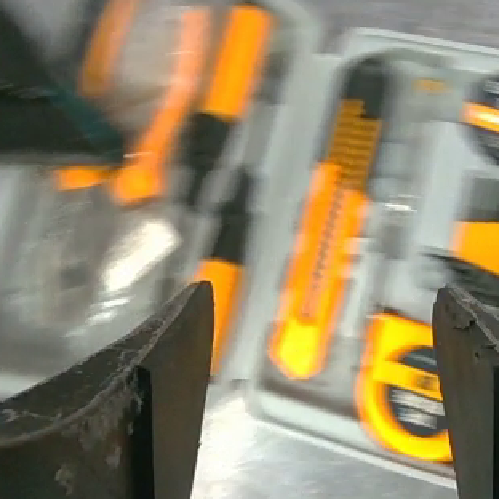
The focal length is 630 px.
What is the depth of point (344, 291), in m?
0.300
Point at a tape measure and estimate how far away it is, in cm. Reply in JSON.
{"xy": [400, 403], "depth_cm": 28.2}
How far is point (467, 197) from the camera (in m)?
0.293
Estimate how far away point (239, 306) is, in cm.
30.1
